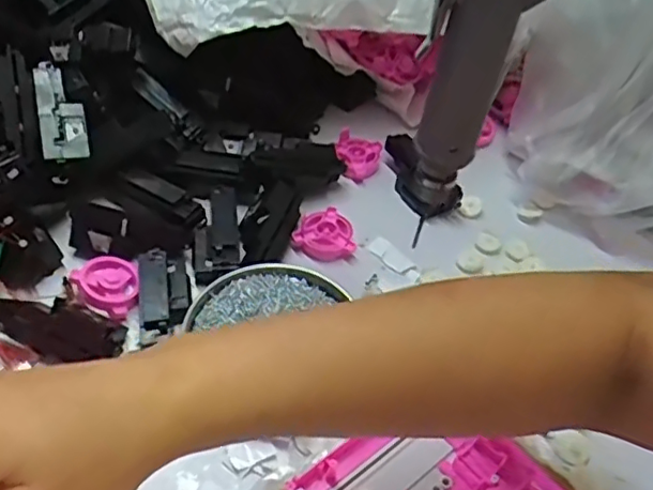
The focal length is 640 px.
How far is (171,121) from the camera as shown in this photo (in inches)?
23.36

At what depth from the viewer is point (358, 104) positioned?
742 millimetres

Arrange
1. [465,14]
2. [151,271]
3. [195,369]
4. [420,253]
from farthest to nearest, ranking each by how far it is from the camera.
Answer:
[420,253]
[151,271]
[465,14]
[195,369]

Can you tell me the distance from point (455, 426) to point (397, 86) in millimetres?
494

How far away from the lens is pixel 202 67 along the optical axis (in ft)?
2.11

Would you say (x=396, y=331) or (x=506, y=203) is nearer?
(x=396, y=331)

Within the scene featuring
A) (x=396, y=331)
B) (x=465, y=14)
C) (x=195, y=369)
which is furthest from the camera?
(x=465, y=14)

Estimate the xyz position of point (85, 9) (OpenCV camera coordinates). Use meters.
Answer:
(-0.239, -0.234, 0.636)

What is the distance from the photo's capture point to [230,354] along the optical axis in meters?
0.26

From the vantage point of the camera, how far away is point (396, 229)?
60.4cm

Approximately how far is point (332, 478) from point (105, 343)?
0.626ft

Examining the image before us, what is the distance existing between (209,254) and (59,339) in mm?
133

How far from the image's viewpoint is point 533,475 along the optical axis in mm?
404

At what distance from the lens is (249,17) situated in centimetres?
54.9

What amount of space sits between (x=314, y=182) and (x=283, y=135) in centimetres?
7.4

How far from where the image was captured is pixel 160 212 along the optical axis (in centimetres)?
57.0

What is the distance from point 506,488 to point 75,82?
483 mm

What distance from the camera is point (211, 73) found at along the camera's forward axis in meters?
0.64

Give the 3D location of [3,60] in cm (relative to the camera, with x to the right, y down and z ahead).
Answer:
(-27.3, -15.6, 54.2)

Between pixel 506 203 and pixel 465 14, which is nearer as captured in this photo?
pixel 465 14

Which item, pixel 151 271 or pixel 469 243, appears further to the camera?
pixel 469 243

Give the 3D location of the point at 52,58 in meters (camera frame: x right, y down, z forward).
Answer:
(-0.254, -0.174, 0.597)

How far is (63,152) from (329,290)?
0.817 ft
